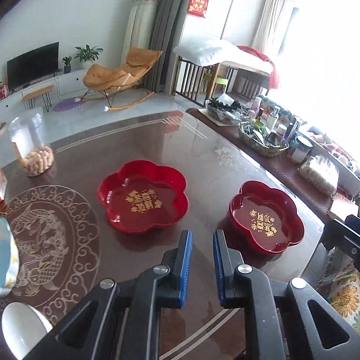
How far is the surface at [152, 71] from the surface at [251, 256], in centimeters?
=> 261.8 cm
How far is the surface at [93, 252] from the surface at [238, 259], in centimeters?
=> 27.5 cm
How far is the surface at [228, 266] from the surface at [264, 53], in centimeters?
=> 330.6 cm
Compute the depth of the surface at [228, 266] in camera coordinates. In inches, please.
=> 3.0 in, roughly.
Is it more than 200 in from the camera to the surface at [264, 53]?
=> no
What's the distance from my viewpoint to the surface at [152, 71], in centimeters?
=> Its depth is about 218.1 cm.
